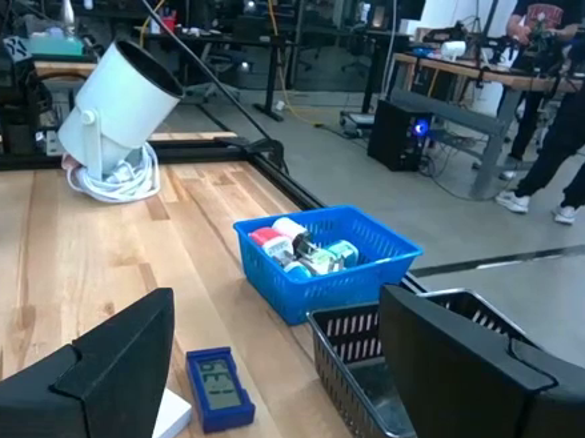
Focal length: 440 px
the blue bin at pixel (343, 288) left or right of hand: right
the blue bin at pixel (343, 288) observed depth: 15.0in
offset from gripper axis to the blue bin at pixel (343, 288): right: 2.9in and down: 4.6in
